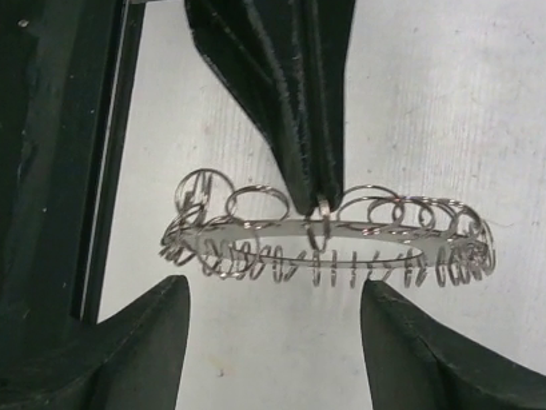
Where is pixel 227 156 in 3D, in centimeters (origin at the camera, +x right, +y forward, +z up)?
(-3.5, 41.0, 3.7)

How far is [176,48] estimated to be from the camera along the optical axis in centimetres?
42.5

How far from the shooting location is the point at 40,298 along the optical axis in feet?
1.412

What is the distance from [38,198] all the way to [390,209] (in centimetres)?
28.5

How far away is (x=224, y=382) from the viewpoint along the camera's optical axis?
0.398 metres

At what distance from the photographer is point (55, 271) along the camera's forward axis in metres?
0.430

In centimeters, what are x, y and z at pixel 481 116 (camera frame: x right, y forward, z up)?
(15.0, 37.7, 6.3)

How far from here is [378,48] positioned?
1.292ft

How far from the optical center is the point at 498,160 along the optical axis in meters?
0.372

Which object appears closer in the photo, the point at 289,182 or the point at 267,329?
the point at 289,182

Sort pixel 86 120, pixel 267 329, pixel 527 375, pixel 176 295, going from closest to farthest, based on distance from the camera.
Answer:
pixel 527 375
pixel 176 295
pixel 267 329
pixel 86 120

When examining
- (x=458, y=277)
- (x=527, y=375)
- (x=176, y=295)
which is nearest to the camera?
(x=527, y=375)

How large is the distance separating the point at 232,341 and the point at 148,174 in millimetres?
147

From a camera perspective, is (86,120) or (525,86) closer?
(525,86)

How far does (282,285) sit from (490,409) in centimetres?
33.9

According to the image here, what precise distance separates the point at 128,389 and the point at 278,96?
0.093 m

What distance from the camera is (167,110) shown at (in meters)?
0.423

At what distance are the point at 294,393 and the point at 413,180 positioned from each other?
0.180 meters

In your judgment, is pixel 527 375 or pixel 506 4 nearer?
pixel 527 375

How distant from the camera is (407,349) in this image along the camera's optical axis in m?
0.095

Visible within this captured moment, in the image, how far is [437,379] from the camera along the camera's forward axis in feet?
0.259

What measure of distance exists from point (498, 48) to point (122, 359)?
0.371 m

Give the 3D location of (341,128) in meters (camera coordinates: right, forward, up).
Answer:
(0.020, 0.151, 0.022)
